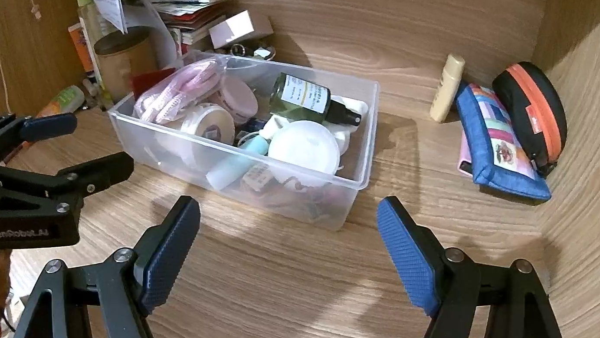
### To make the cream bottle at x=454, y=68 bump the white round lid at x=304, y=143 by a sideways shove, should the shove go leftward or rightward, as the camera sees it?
leftward

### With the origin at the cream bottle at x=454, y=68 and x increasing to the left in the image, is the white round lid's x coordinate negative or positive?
positive

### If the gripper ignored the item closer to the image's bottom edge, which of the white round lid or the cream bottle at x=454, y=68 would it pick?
the cream bottle

